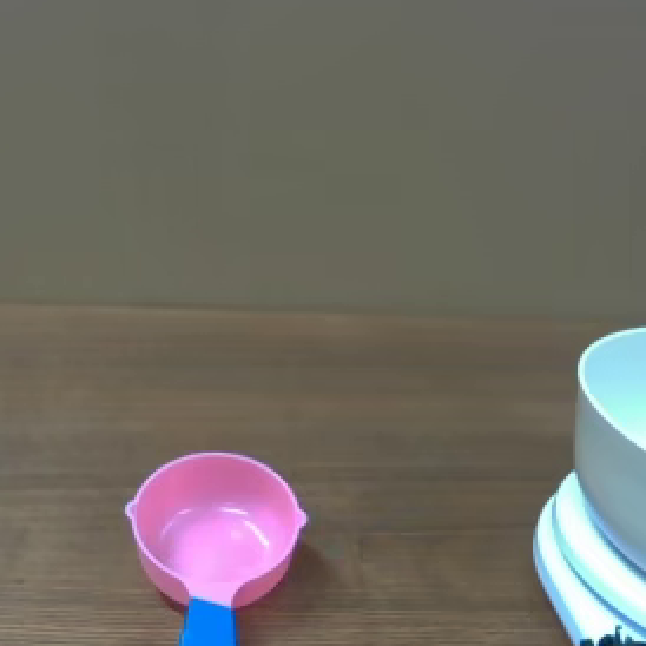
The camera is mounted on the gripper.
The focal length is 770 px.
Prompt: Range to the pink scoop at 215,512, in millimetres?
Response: 369 mm

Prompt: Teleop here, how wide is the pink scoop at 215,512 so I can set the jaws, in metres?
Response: 0.075 m

